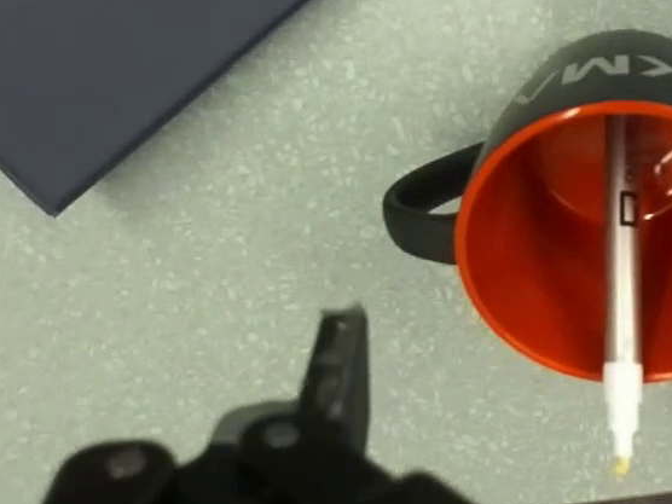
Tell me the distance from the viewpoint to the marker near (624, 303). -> 246mm
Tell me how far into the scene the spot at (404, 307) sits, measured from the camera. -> 372mm
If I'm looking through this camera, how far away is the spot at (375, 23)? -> 309mm
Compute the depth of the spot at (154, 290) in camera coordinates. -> 407mm
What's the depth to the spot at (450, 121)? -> 320mm
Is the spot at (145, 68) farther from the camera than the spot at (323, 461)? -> yes
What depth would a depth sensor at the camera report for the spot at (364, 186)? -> 345mm
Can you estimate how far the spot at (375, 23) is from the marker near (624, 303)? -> 132mm
